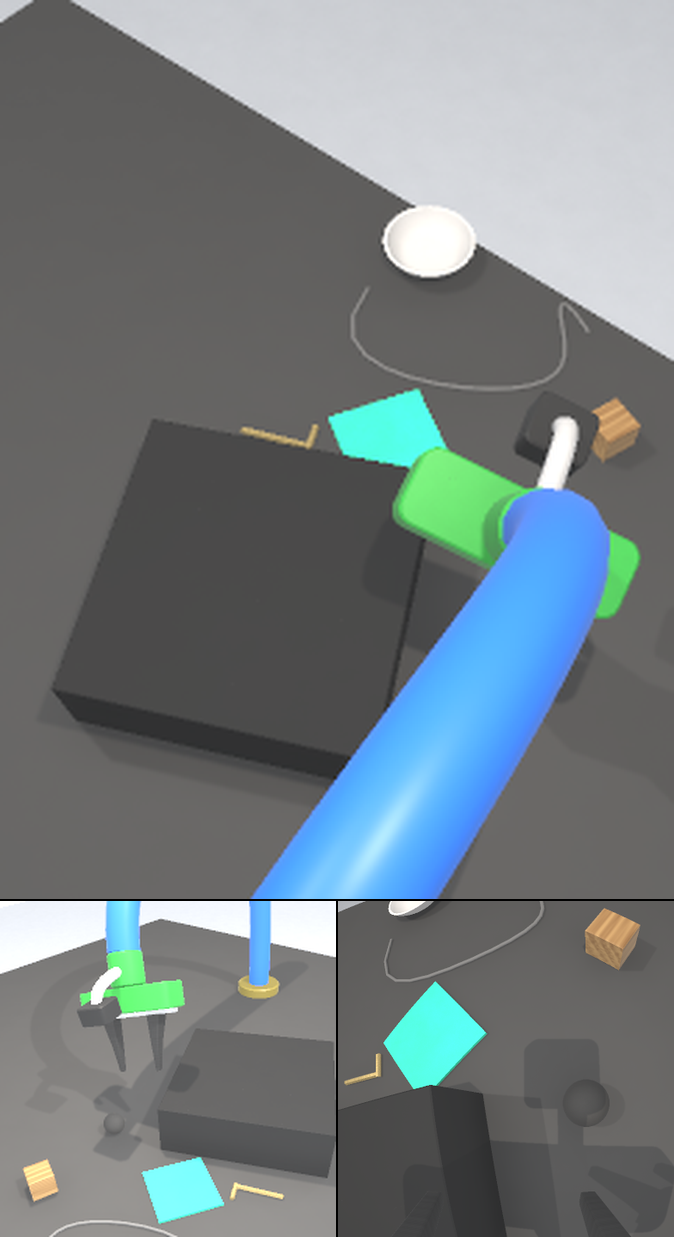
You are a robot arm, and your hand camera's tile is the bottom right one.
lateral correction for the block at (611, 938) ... right
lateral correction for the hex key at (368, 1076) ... left
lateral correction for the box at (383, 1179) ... left
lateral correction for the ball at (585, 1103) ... right
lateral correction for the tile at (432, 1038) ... left
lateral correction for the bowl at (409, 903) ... left
